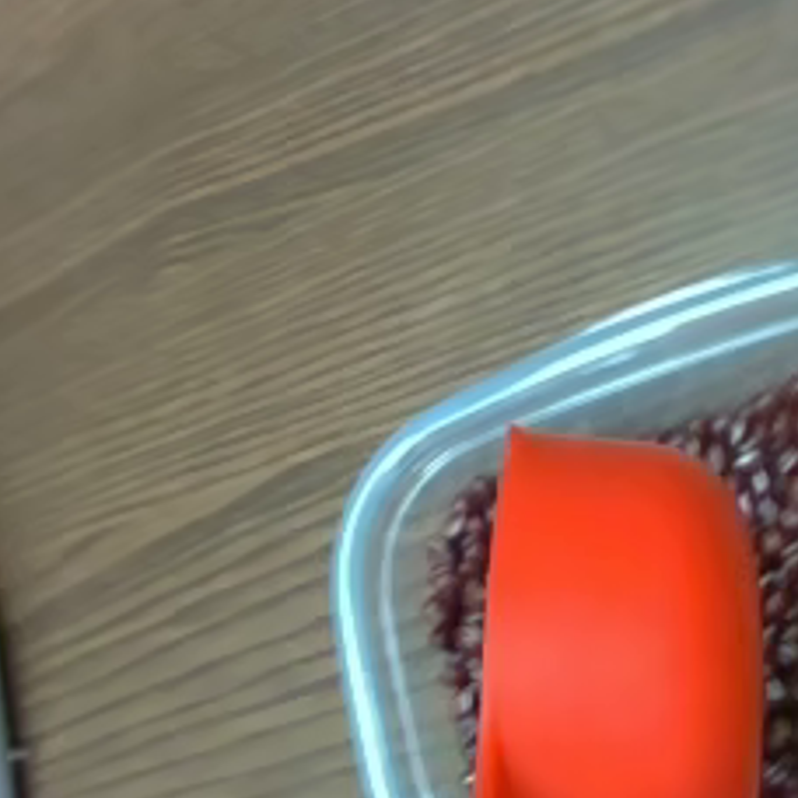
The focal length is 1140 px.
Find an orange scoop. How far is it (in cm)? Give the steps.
Position in the image: (617, 789)
Edge pixels: (482, 735), (758, 757)
Span in pixels = √((758 - 482)² + (757 - 735)²) = 277 px
True span ≈ 2.8 cm
Depth = focal length × true span / span in pixels = 1140 × 2.8 / 277 = 11.5 cm
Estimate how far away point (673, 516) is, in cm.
12.0
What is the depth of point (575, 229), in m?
0.32
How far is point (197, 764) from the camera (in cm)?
35.5
